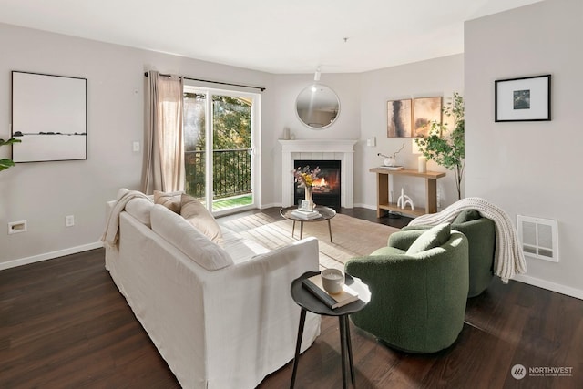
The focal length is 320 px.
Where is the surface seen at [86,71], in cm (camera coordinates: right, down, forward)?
(-237, -142, 375)

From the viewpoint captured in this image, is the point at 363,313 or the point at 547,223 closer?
the point at 363,313

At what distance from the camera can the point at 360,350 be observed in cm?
206

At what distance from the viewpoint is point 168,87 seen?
4.39m

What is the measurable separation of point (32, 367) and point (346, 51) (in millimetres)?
4595

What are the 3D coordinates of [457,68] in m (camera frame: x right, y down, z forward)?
(2.41, -1.82, 4.69)

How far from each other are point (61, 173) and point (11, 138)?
562 millimetres

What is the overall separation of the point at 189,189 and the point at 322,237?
2.22m

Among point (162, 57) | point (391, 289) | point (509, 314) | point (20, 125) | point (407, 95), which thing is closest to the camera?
point (391, 289)

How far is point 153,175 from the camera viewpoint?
14.2ft

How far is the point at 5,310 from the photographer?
101 inches

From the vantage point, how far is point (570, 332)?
2.23 metres

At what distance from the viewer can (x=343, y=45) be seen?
4.21 metres

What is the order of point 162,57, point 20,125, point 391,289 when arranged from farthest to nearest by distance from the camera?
1. point 162,57
2. point 20,125
3. point 391,289

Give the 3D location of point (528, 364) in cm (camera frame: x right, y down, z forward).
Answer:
(140, 100, 191)

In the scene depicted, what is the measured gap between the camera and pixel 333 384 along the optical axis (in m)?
1.75

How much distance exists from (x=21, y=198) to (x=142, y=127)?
60.5 inches

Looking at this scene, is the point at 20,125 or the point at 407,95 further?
the point at 407,95

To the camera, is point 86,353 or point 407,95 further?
point 407,95

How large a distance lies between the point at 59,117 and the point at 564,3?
195 inches

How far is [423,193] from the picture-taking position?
17.2 feet

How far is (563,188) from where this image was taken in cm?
277

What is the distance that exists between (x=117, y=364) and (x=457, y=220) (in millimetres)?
2652
